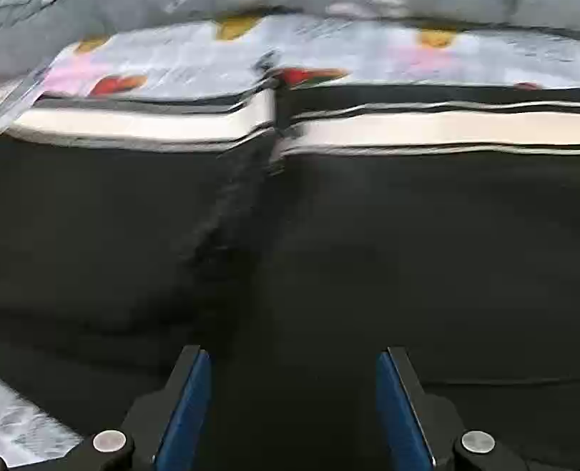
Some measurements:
the point at (290,254) camera distance = 7.8 in
depth of the point at (576,29) = 14.7 in
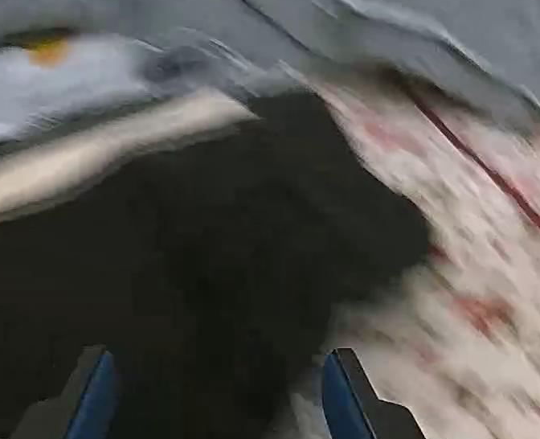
the point at (460,355) camera distance = 8.3 in
depth of the point at (449,335) = 8.6 in
